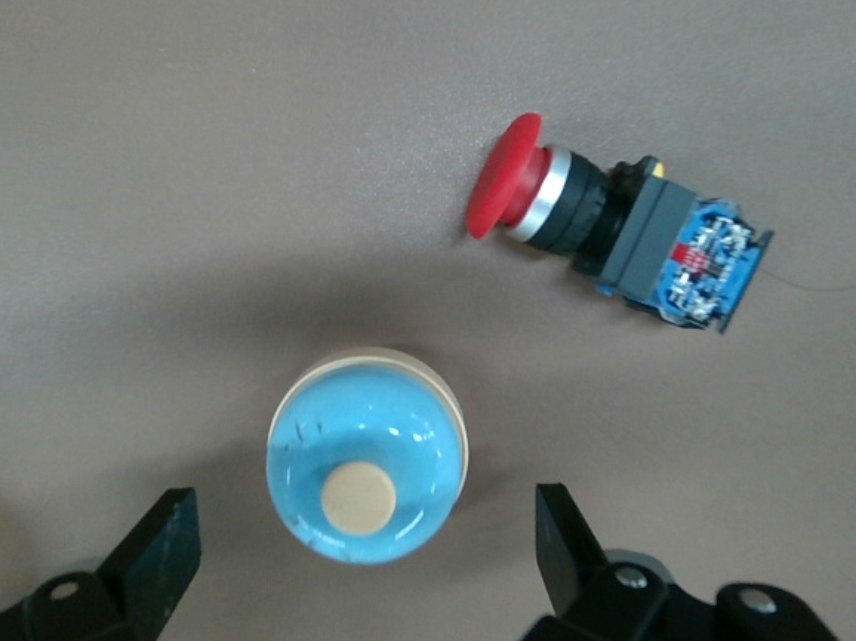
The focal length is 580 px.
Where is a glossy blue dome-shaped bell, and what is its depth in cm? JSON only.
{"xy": [369, 472], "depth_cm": 15.3}
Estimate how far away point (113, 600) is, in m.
0.107
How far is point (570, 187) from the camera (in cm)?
15.1
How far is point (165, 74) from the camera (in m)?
0.179
